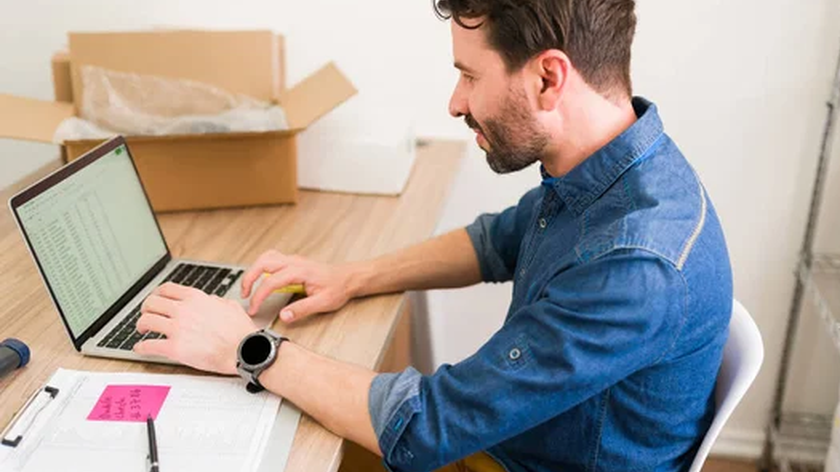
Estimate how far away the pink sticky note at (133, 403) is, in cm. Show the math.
Endpoints: (87, 418), (170, 387)
Real size ~ 10.9 cm
Size in the image = sqrt((170 - 87)**2 + (418 - 387)**2) = 89 px
Focal length ~ 860 px
Depth = focal length * real size / size in the image = 860 * 10.9 / 89 = 105.3 cm
